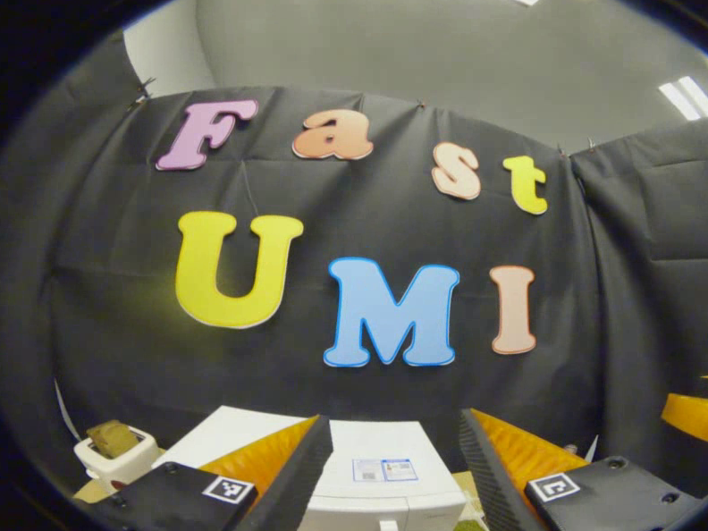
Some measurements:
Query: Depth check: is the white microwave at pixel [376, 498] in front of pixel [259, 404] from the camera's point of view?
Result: Yes.
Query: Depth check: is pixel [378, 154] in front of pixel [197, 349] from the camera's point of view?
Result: No.
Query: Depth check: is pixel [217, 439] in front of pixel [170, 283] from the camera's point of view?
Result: Yes.
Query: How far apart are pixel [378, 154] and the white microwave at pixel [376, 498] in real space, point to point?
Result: 972 mm.
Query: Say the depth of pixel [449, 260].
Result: 817 mm.
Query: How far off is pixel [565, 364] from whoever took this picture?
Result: 726 mm.
